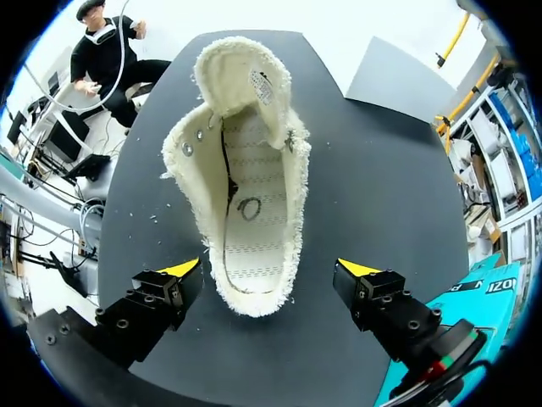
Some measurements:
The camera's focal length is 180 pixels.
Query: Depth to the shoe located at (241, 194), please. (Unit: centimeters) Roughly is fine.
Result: 18 centimeters from the camera.
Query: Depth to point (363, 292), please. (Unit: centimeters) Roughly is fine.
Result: 7 centimeters from the camera.
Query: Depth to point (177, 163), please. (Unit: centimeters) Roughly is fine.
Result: 10 centimeters from the camera.
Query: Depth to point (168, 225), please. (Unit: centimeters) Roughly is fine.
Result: 17 centimeters from the camera.
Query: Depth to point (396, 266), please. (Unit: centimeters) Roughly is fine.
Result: 18 centimeters from the camera.
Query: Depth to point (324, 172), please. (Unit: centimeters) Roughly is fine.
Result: 21 centimeters from the camera.
